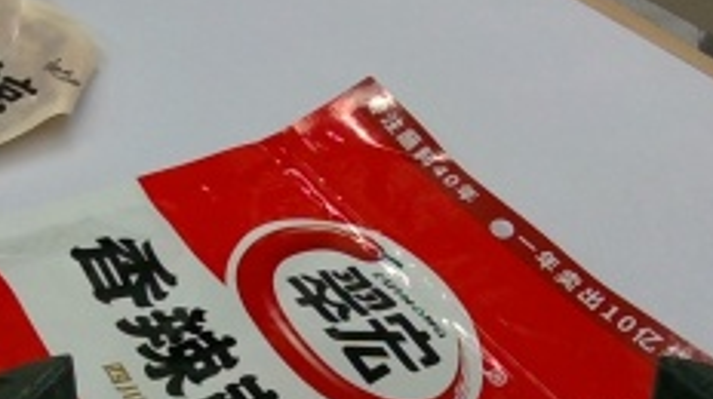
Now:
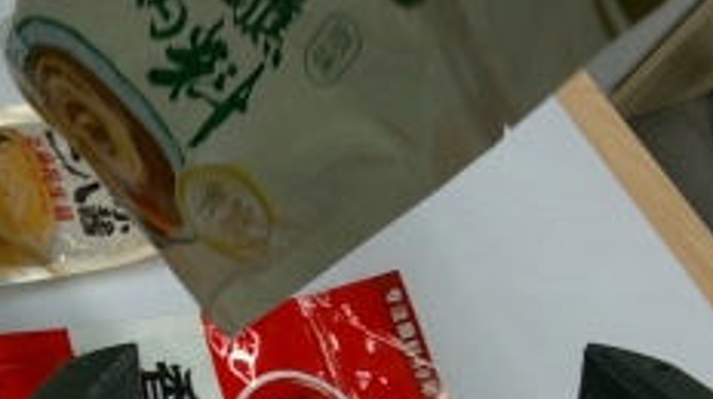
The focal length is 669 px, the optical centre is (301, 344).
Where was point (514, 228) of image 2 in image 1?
[474, 39]
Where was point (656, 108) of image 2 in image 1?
hidden
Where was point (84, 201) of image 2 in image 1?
out of view
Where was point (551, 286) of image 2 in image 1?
[542, 84]
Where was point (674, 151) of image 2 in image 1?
hidden
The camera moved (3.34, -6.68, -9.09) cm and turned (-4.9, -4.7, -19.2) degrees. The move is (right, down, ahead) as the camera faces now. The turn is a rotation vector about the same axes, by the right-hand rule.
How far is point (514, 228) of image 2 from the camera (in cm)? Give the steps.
In image 1: (474, 39)
Lens distortion: small
Without the rotation = (474, 39) rotated by (4.9, 4.7, 19.2) degrees = (650, 47)
Parallax in y = 47 - 228 = -181 px
Pixels from centre = 47 - 344 = -297 px
Depth = (focal length * move down - pixels from centre * move ahead) / parallax = (669 * (-6.68) - (-297) * (-9.09)) / (-181) = (-4468.92 - 2699.73) / (-181) = -7168.65 / (-181) = 39.6 cm
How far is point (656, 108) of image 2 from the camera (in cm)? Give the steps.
In image 1: hidden, so can't triangulate
Depth by eye ~ 163.2 cm
